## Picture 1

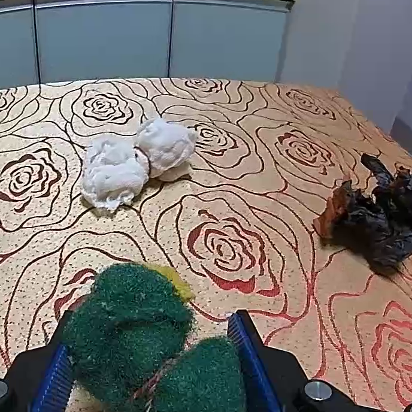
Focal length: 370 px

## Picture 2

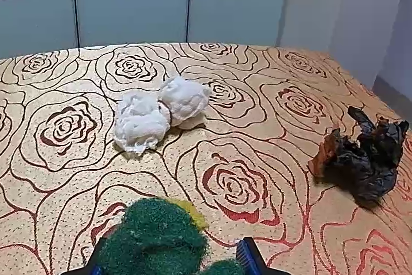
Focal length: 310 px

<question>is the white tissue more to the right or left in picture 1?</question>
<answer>left</answer>
